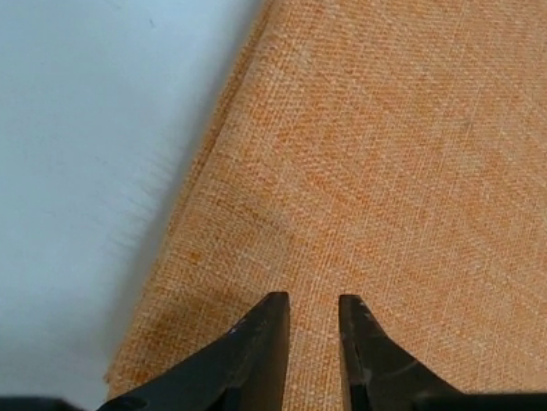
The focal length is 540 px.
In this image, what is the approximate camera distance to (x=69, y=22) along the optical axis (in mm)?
169

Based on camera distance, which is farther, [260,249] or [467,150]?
[467,150]

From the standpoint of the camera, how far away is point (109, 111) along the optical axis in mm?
170

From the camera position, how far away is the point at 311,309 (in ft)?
0.565

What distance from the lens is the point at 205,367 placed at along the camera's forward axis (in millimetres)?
93

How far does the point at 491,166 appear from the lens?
0.215 metres

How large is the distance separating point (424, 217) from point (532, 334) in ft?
0.247

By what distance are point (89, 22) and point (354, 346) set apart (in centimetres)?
12.7

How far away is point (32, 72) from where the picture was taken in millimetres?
164

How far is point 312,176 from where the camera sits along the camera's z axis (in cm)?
17.6

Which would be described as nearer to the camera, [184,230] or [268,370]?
[268,370]

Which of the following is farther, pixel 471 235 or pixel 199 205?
pixel 471 235

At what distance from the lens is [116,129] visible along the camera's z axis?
17.1cm

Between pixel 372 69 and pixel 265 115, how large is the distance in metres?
0.050

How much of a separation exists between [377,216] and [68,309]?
10.2 cm

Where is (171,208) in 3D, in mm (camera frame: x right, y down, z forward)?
(-31, 1, 174)

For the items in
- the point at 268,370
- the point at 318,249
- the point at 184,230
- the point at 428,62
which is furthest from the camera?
the point at 428,62

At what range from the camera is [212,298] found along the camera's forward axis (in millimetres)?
157

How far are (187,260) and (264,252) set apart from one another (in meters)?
0.025

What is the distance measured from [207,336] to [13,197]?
0.066 m

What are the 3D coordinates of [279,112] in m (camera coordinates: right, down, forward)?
(0.002, -0.028, 0.168)

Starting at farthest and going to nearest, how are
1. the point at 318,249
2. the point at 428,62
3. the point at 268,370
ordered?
the point at 428,62 → the point at 318,249 → the point at 268,370

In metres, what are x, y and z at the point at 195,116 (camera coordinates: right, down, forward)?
(-0.024, -0.028, 0.180)
